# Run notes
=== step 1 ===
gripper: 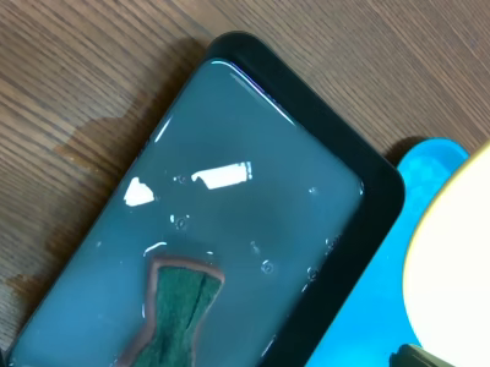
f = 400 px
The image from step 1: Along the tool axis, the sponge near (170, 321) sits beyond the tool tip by 14 centimetres.
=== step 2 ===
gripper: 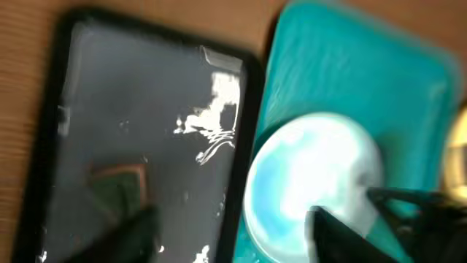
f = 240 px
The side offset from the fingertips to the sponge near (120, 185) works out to 10 centimetres to the left.
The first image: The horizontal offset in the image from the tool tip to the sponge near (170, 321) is 2 centimetres to the left.
